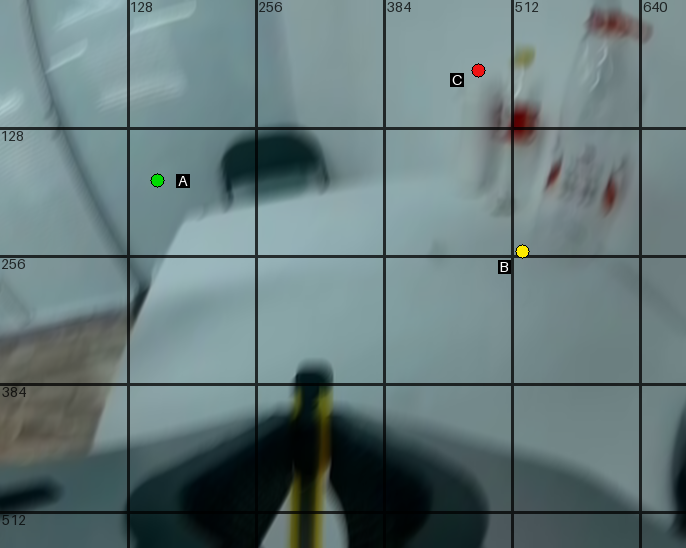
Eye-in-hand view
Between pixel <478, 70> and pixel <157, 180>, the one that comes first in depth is pixel <478, 70>.
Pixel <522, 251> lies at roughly 32.4 cm from the camera.
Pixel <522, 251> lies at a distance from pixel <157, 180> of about 148.0 cm.
